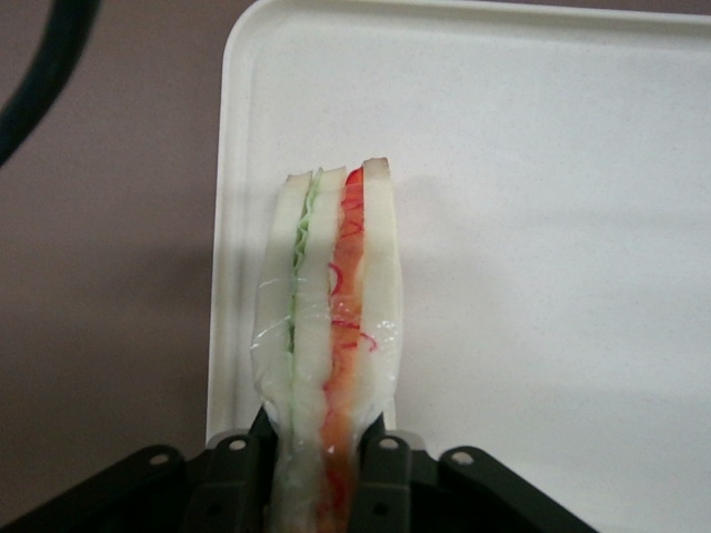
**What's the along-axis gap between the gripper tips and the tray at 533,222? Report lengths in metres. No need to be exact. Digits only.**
0.05

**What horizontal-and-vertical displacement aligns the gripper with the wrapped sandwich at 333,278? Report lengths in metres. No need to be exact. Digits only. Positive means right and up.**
0.00, 0.05

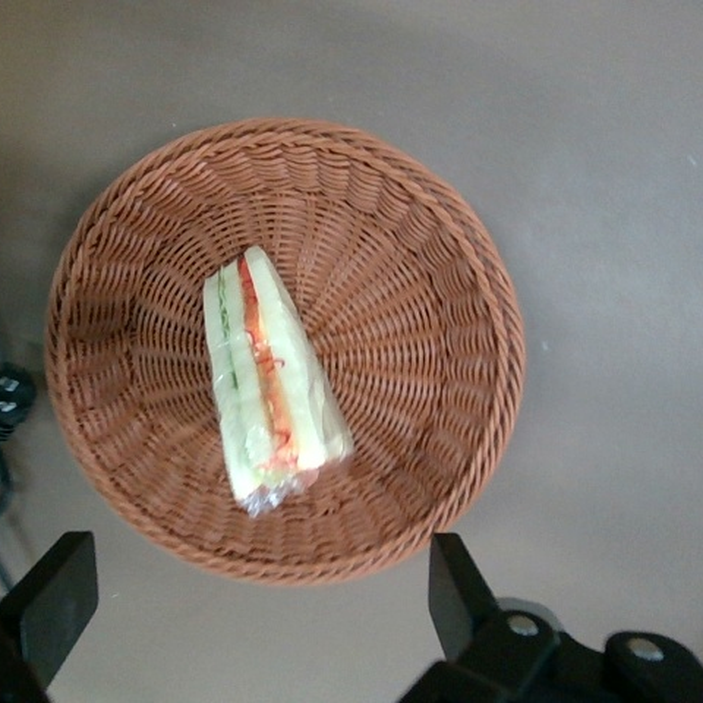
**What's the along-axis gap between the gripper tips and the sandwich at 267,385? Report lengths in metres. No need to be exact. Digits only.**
0.14

